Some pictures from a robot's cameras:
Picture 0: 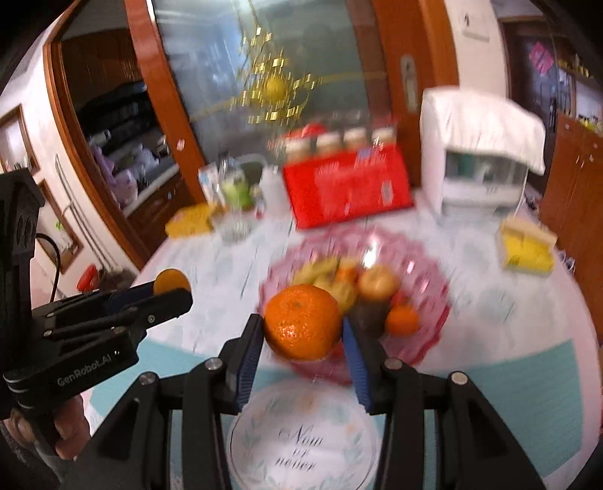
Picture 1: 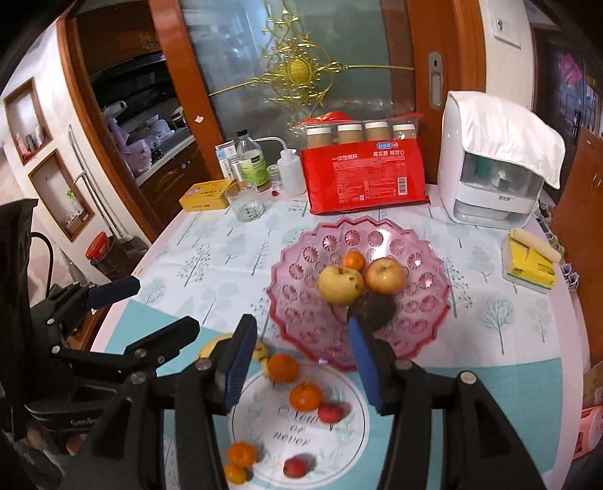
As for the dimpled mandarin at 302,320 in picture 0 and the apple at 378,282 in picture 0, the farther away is the apple.
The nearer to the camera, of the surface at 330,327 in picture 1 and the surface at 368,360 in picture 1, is the surface at 368,360 in picture 1.
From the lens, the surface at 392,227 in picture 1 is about 38.8 cm away.
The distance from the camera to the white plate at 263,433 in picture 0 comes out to 24.4 cm.
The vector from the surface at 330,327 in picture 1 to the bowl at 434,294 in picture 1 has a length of 16.8 cm.
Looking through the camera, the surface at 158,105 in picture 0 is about 52.6 cm away.
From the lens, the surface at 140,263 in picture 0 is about 119.3 cm away.
